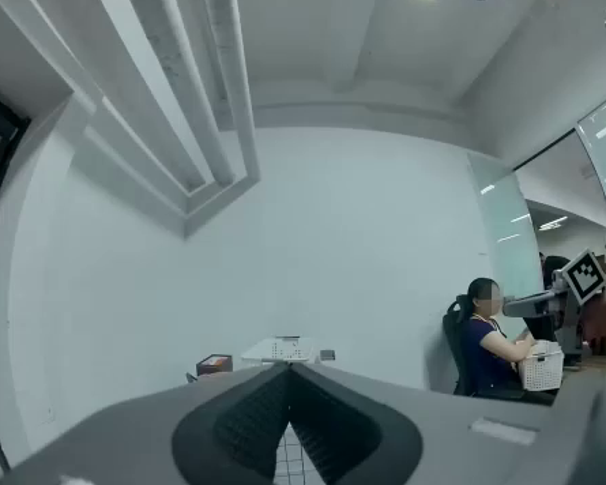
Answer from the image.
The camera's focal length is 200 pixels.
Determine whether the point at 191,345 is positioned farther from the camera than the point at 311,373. Yes.
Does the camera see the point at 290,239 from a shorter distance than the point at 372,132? Yes.
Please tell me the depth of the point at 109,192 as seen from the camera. 0.6 m.
